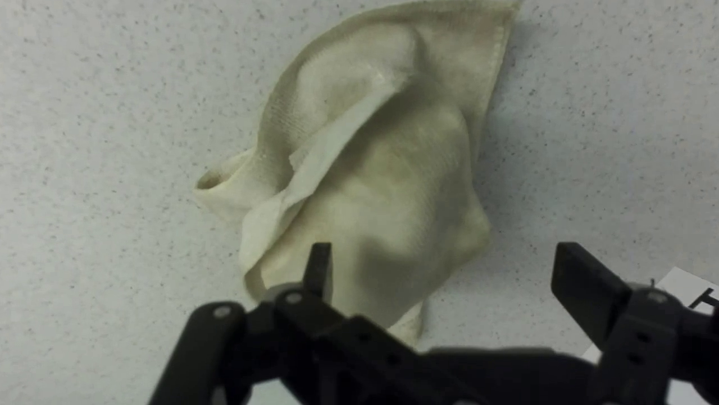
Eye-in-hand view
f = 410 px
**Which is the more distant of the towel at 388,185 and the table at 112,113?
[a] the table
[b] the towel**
a

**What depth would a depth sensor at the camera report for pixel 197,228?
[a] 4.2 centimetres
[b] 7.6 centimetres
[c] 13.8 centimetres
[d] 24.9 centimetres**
d

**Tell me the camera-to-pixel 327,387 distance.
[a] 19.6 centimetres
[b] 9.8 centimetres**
b

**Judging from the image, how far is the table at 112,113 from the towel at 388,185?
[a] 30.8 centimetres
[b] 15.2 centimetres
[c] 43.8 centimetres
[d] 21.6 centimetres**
b

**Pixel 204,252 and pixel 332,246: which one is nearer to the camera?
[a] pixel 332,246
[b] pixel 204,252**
a

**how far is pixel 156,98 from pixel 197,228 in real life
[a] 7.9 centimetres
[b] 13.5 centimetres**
a

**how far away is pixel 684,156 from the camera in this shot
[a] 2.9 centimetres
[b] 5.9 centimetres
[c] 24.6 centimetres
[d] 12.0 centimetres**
c

